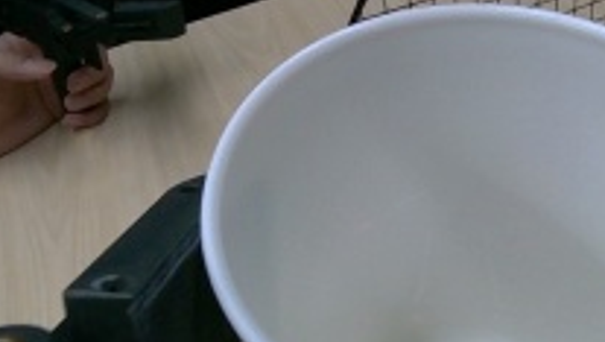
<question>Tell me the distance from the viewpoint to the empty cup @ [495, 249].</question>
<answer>11.5 cm</answer>
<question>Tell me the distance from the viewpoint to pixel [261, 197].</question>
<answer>8.3 cm</answer>
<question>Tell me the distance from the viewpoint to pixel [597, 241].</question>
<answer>9.4 cm</answer>
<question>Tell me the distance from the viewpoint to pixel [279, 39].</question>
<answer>56.1 cm</answer>
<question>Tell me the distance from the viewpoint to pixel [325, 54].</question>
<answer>8.4 cm</answer>
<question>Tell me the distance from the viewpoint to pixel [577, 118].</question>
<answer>8.5 cm</answer>
